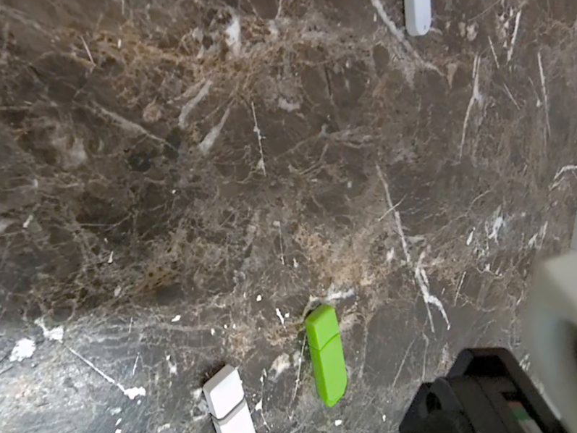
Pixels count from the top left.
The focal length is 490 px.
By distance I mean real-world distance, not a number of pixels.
Can you estimate how far pixel [500, 368] is from pixel [457, 17]?
Answer:
257 mm
depth of pixel [478, 376]
Answer:
157 mm
I'm trying to figure out how much farther back pixel [332, 334] is than pixel [77, 329]. Any idea?
Answer:
113 mm
Distance of pixel [457, 17] from camera < 180 mm?
Answer:
no
